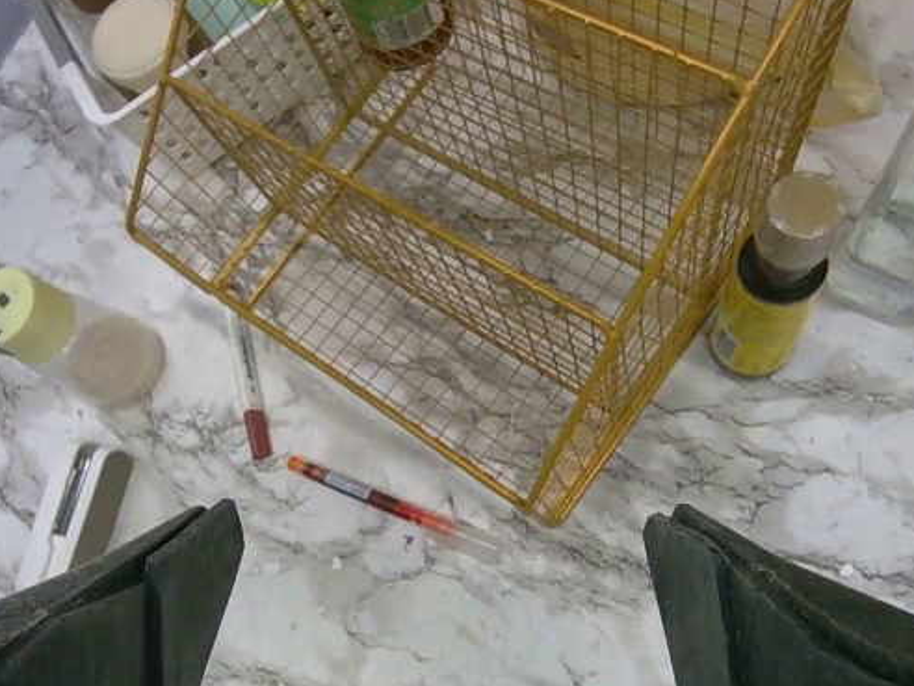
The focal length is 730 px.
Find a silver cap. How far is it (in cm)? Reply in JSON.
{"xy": [807, 203], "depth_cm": 26.3}
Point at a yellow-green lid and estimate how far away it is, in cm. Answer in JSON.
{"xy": [17, 315], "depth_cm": 39.2}
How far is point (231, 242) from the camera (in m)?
0.50
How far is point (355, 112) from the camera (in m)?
0.46
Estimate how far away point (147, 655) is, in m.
0.11
